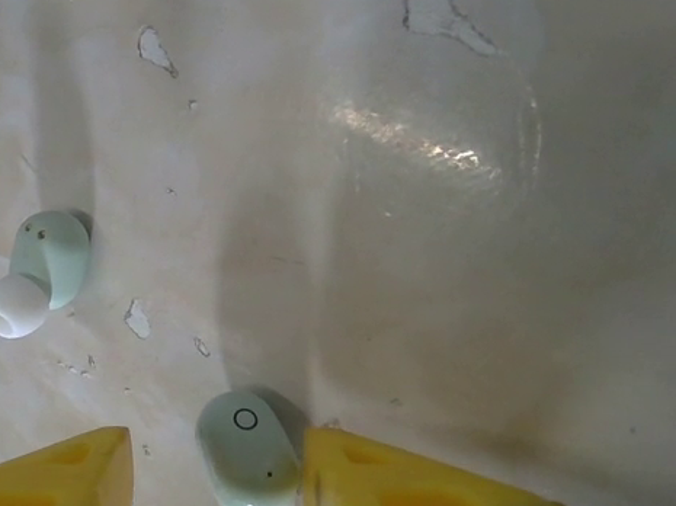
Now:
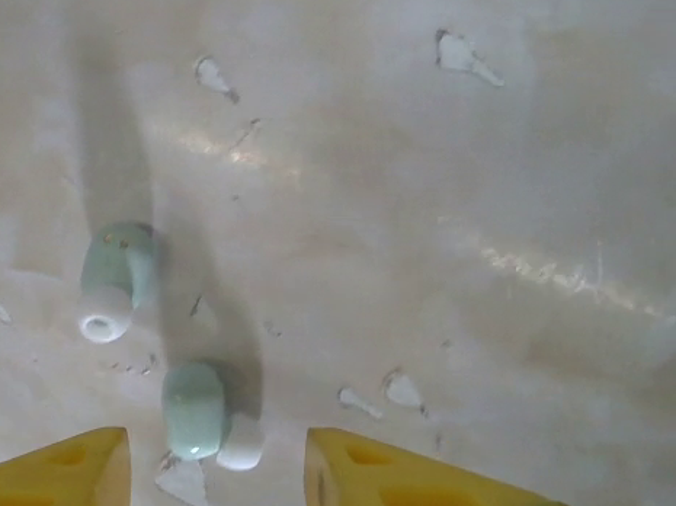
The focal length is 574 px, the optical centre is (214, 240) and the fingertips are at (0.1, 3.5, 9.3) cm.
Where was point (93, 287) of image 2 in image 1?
[9, 277]
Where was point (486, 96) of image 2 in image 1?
[467, 69]
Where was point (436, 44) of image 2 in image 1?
out of view
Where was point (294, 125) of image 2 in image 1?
[233, 107]
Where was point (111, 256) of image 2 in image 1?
[29, 246]
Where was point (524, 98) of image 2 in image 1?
[523, 70]
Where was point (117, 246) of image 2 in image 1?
[35, 236]
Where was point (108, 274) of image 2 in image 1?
[26, 264]
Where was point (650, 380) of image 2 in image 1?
out of view
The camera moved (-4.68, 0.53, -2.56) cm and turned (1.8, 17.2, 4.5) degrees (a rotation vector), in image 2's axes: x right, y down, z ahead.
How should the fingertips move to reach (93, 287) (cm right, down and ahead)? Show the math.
Same point in image 1: (9, 277)
Lens distortion: small
Corrected for the turn = (9, 277) rotated by (-1.8, -17.2, -4.5) degrees = (-212, 330)
Disparity in x = -212 − 93 = -305 px
Pixels from centre = -212 − 214 = -426 px
Depth = (focal length × move right − pixels from centre × move ahead) / disparity = (574 × (-4.68) − (-426) × (-2.56)) / (-305) = (-2686.32 − 1090.56) / (-305) = -3776.88 / (-305) = 12.4 cm
Right of the camera = (x − centre x) × depth / focal length = (93 − 214) × 12.4 / 574 = -2.6 cm
Down from the camera = (y − centre y) × depth / focal length = (287 − 240) × 12.4 / 574 = 1.0 cm
From the fingertips = (right, down, depth) − fingertips = (-2.6, 1.0, 12.4) − (0.1, 3.5, 9.3) = (-2.7, -2.5, 3.1) cm
Is that point where the fingertips would close? no
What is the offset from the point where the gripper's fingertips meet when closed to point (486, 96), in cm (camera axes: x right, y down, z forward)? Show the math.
Same point in image 1: (467, 69)
Lens distortion: small
Corrected for the turn = (467, 69) rotated by (-1.8, -17.2, -4.5) degrees = (267, 89)
Disparity in x = 267 − 486 = -219 px
Pixels from centre = 267 − 214 = 53 px
Depth = (focal length × move right − pixels from centre × move ahead) / disparity = (574 × (-4.68) − 53 × (-2.56)) / (-219) = (-2686.32 − (-135.68)) / (-219) = -2550.64 / (-219) = 11.6 cm
Right of the camera = (x − centre x) × depth / focal length = (486 − 214) × 11.6 / 574 = 5.5 cm
Down from the camera = (y − centre y) × depth / focal length = (96 − 240) × 11.6 / 574 = -2.9 cm
From the fingertips = (right, down, depth) − fingertips = (5.5, -2.9, 11.6) − (0.1, 3.5, 9.3) = (5.4, -6.4, 2.3) cm
Is that point where the fingertips would close? no
